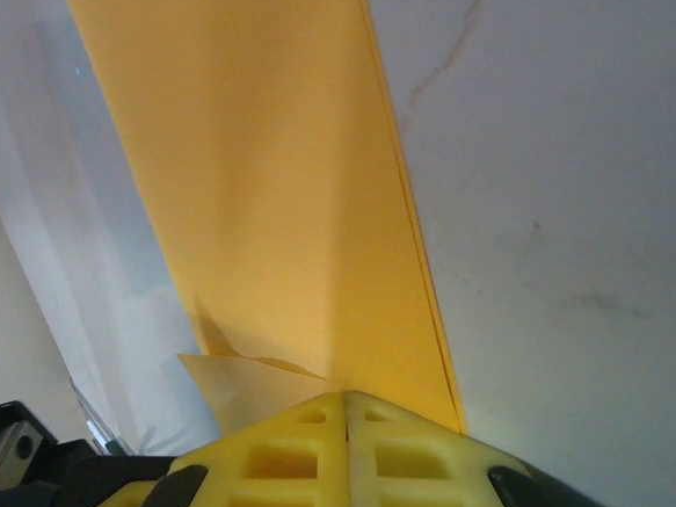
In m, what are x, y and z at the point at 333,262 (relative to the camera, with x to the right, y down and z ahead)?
(-0.001, 0.002, 0.081)

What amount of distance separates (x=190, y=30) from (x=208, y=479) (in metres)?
0.080

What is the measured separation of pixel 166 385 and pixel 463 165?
0.202 meters

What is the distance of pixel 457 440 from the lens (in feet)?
0.232

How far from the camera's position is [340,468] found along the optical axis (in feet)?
0.209

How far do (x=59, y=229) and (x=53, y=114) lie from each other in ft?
0.365

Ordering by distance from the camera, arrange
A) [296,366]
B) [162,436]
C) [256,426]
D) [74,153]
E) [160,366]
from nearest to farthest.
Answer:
[256,426] → [296,366] → [74,153] → [160,366] → [162,436]

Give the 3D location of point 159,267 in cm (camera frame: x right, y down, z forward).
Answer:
(-6.2, 0.5, 15.8)

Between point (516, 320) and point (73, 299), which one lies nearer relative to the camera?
point (516, 320)

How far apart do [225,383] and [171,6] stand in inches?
4.12

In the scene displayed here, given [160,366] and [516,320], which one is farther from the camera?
[160,366]

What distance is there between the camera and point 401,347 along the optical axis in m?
0.075

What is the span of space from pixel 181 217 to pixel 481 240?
92 mm

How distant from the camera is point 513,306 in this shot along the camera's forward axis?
5.7cm

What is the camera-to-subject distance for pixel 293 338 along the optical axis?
0.101 meters

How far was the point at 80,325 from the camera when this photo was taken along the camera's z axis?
1.219 feet

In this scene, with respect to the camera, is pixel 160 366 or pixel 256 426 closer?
pixel 256 426

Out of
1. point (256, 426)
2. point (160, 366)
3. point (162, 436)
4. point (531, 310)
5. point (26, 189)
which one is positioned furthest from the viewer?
point (26, 189)

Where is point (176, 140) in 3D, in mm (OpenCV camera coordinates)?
(-39, -27, 111)

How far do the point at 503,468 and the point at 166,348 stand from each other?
160 mm

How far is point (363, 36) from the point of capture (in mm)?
59

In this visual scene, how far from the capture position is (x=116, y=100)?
131mm

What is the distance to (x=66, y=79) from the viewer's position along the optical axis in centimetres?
16.0
